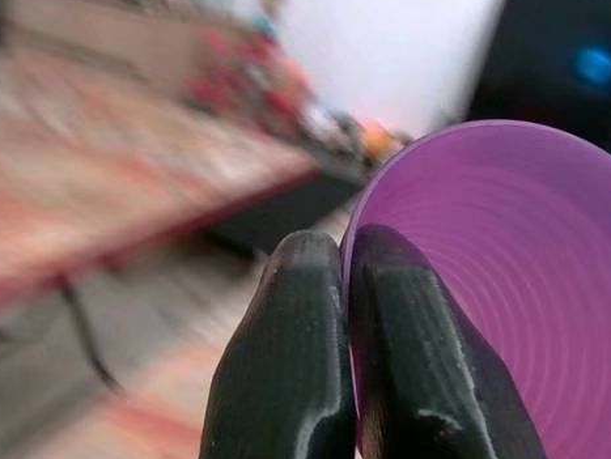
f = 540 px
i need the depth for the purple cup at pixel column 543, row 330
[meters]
About 0.133m

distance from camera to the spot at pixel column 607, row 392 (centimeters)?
About 11.7cm

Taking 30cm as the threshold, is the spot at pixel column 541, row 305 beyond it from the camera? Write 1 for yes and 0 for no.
0

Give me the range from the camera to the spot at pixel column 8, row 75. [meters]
About 1.059m

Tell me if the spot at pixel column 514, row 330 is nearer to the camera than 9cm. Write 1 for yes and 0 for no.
0

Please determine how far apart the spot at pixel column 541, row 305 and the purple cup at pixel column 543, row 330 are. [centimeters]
About 0.6cm

